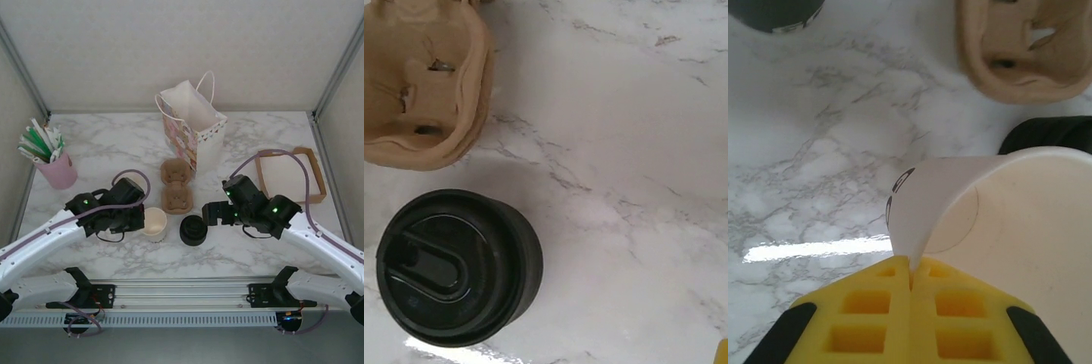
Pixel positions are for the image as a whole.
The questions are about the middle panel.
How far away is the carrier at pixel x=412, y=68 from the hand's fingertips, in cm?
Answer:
24.0 cm
